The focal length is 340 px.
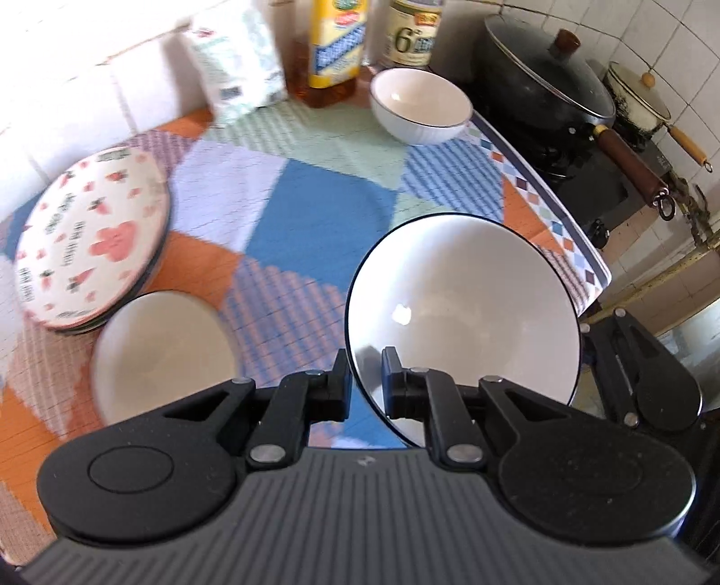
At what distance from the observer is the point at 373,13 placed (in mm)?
354

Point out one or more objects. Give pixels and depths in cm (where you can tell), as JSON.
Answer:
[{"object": "small pot", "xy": [636, 96]}, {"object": "small white bowl", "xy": [420, 105], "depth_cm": 37.3}, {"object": "oil bottle", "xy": [335, 45], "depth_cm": 31.1}, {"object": "large white bowl", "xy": [463, 315], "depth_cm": 17.5}, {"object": "shallow white bowl", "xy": [162, 351], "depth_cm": 19.6}, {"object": "white bag", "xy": [238, 59], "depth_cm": 29.0}]

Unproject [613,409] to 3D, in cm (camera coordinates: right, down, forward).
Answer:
(12.5, 6.5, 12.3)

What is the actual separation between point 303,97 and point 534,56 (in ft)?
1.08

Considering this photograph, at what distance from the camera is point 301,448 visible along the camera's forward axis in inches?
2.55

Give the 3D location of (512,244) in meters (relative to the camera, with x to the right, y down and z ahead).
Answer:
(0.080, -0.019, 0.169)

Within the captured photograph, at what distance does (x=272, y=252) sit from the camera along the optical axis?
29.5 centimetres

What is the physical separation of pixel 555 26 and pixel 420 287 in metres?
0.75

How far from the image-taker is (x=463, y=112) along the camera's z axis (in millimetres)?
340

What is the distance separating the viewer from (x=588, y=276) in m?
0.34

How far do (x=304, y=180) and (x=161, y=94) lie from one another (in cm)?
22.6

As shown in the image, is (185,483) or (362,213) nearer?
(185,483)

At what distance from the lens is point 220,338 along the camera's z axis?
7.94 inches

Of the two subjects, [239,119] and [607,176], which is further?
[607,176]

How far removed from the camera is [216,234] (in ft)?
0.97

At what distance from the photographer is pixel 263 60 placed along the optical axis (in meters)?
0.31

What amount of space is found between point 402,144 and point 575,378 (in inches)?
12.66

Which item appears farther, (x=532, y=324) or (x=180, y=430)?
(x=532, y=324)
